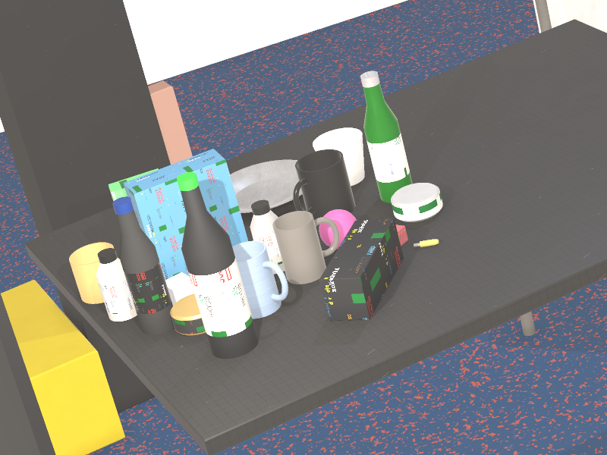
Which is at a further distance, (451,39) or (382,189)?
(451,39)

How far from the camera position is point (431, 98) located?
3.853 m

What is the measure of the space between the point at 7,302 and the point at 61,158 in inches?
21.41

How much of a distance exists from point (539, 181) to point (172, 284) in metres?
0.650

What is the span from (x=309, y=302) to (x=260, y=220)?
6.98 inches

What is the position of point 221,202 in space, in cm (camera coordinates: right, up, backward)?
(-13.5, 4.1, -333.2)

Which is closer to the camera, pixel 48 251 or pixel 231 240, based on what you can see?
pixel 231 240

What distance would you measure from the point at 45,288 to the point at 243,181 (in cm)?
193.8

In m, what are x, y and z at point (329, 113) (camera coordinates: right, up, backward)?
(0.080, 0.348, -6.142)

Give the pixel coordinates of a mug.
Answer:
(303, 246)

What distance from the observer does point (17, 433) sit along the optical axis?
2.963m

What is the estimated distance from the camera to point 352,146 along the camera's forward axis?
11.637ft

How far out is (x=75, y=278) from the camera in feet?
11.190

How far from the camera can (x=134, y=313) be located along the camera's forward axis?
10.926 ft

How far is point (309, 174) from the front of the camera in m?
3.443

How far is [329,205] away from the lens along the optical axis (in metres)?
3.465

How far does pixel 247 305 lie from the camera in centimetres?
312.4
